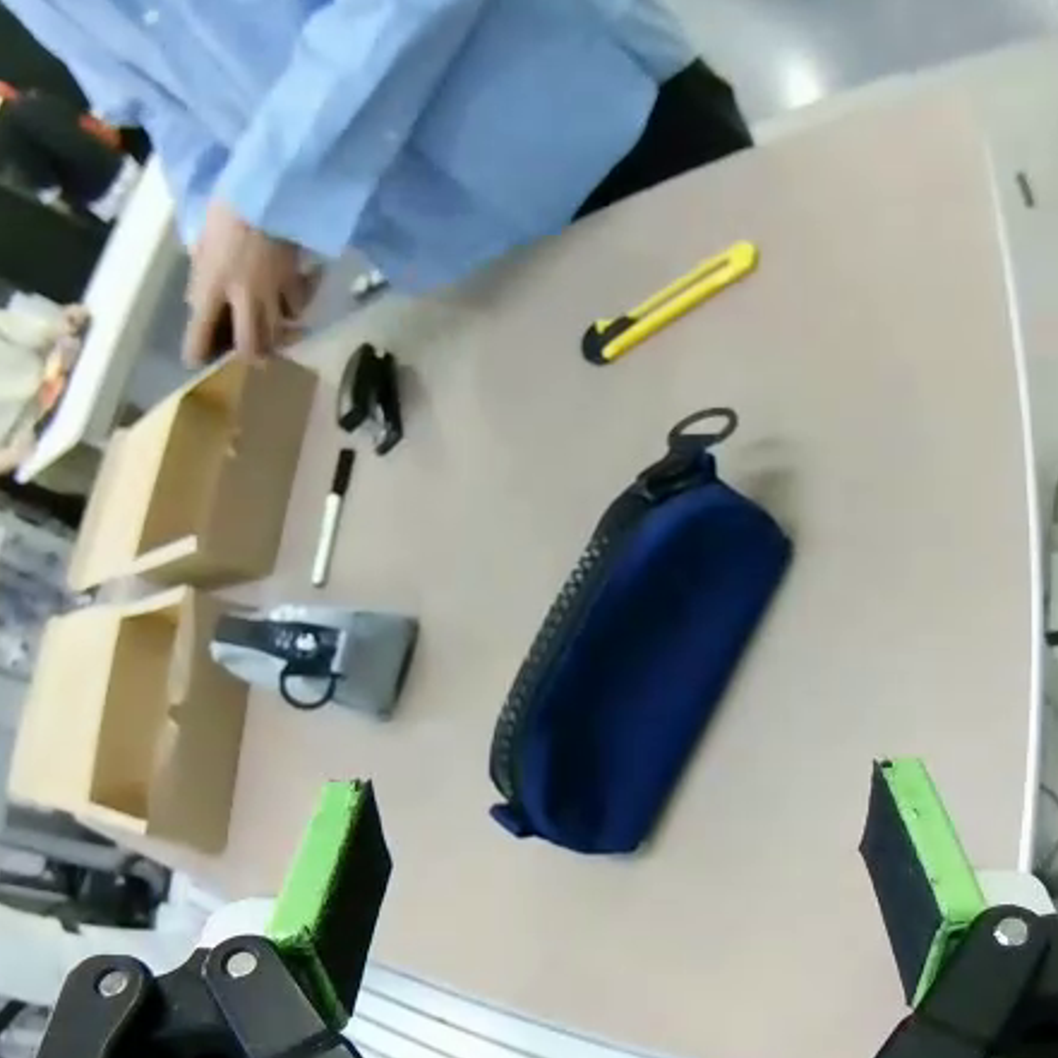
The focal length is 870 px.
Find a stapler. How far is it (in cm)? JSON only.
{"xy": [370, 377], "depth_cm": 79.1}
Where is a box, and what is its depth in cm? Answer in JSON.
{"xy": [190, 457], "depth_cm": 99.2}
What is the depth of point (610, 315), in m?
0.64
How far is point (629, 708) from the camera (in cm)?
44.7
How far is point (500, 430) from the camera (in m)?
0.68
